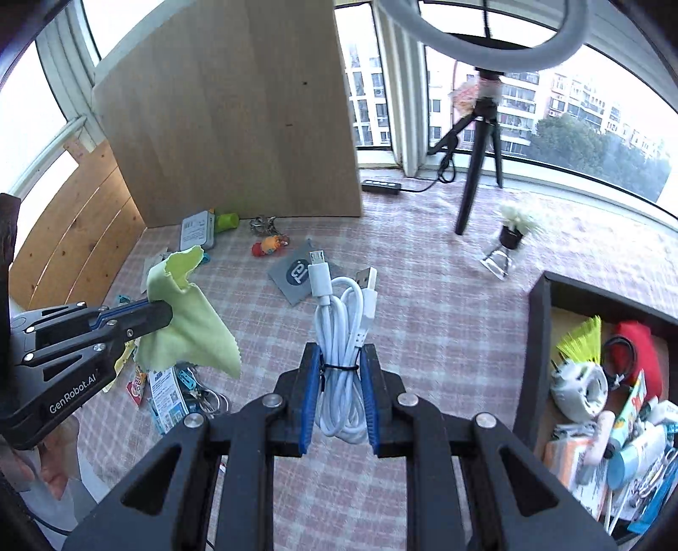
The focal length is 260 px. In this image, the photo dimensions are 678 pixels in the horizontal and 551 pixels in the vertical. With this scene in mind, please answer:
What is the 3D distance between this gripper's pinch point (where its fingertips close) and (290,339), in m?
0.178

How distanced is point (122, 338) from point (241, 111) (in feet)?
1.078

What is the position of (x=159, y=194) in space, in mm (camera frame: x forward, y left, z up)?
(435, 382, 188)

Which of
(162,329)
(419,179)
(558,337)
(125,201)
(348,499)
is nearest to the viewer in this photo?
(162,329)

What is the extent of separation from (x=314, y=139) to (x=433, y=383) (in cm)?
32.4

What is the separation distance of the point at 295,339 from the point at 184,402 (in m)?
0.159

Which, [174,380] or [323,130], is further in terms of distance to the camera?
[323,130]

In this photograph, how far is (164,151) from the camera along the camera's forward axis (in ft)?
1.167

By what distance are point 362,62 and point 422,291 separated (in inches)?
14.68

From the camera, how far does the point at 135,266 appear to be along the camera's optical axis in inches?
17.79

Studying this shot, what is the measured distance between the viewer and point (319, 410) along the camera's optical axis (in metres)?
0.116

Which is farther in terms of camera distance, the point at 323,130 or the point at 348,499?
the point at 323,130

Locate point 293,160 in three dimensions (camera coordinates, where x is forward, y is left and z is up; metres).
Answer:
(0.334, 0.064, 0.172)

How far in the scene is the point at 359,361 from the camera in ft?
0.405

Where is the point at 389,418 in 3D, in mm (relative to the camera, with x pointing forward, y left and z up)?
(72, -15, -42)

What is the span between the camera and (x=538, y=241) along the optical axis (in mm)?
296

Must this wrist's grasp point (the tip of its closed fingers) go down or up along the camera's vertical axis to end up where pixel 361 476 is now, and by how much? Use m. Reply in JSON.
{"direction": "down", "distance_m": 0.148}

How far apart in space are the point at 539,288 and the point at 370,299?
23.5cm

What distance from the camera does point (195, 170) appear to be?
377 millimetres

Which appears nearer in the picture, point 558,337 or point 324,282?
point 324,282

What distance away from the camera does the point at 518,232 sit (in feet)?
0.769

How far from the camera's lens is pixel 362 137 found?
1.396ft

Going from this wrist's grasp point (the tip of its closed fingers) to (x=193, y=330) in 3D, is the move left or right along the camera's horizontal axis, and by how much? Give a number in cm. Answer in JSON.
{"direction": "left", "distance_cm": 9.6}

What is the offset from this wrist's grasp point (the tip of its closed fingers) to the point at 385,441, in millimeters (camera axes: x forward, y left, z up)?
(-65, -12, -9)

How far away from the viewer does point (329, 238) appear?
1.210 feet

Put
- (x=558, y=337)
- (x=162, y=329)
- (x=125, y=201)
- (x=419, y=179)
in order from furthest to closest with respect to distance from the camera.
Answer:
(x=125, y=201), (x=419, y=179), (x=558, y=337), (x=162, y=329)

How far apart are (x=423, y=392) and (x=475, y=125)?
0.320 meters
